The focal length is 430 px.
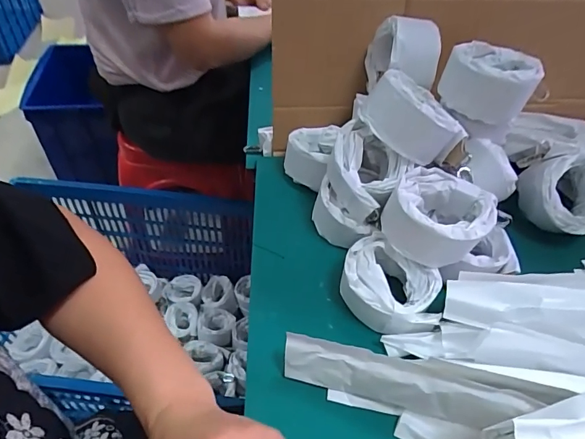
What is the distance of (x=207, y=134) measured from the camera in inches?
39.44

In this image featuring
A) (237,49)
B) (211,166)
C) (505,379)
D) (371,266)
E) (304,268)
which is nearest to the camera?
(505,379)

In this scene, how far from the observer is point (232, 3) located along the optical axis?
1.108 m

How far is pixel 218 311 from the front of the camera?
1167 mm

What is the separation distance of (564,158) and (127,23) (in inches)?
29.87

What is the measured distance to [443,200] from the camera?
44.9 cm

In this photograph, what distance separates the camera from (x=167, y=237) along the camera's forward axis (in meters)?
1.147

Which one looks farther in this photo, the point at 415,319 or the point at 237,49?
the point at 237,49

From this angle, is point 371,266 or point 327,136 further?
point 327,136

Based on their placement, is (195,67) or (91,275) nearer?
(91,275)

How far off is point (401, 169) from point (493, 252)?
0.139 meters

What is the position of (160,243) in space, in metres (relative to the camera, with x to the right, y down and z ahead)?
(-0.371, 0.069, 1.204)

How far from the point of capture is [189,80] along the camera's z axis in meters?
0.868

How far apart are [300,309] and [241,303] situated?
748 mm

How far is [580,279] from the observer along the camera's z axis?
36.6 cm

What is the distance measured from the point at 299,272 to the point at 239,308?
0.723m

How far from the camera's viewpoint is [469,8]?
0.546 meters

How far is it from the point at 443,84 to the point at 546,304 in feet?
0.850

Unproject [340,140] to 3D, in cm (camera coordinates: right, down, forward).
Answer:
(5.3, -8.6, 47.5)

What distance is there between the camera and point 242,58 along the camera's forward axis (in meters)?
0.817

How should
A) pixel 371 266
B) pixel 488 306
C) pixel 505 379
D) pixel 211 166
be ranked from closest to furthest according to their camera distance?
pixel 505 379 < pixel 488 306 < pixel 371 266 < pixel 211 166

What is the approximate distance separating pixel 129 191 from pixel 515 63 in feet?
2.867

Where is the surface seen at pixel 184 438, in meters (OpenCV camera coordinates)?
(-0.059, 0.120, 0.228)
